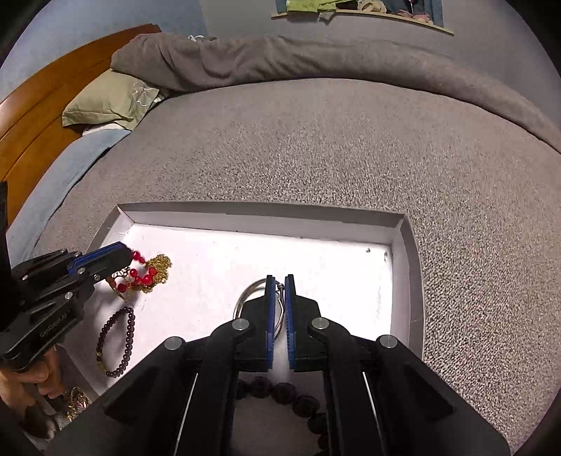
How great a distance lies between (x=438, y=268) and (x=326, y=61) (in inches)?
22.19

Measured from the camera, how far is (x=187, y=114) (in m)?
0.46

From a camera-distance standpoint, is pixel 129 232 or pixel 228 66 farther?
pixel 228 66

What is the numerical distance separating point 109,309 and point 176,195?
0.508ft

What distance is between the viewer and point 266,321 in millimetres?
84

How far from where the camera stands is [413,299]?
9.7 cm

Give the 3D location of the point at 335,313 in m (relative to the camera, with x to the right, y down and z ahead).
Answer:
(0.037, 0.053, 0.128)

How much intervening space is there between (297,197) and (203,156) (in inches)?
6.94

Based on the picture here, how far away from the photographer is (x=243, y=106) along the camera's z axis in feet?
1.33

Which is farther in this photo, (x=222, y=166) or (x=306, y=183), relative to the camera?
(x=222, y=166)

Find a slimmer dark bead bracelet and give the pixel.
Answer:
[117,345]

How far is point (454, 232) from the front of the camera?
0.466ft

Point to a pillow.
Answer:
[112,102]

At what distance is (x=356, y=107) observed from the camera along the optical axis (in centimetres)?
32.5

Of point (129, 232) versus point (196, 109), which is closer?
point (129, 232)

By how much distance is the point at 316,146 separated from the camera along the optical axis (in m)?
0.26

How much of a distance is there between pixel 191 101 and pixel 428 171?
0.65 meters

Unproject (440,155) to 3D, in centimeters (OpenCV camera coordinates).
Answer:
(21.1, -9.7, 20.9)

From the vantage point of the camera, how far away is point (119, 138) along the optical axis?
499 millimetres
